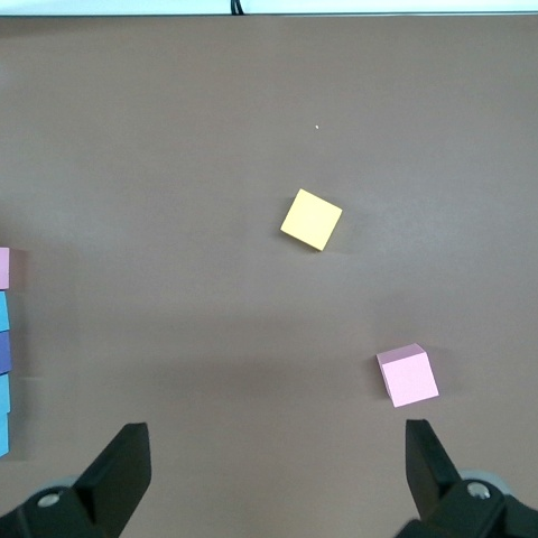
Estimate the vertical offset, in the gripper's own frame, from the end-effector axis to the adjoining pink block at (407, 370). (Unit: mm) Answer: 116mm down
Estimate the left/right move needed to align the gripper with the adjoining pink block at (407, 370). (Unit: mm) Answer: 146mm to the right
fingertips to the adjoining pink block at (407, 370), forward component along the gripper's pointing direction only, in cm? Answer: 38.9cm
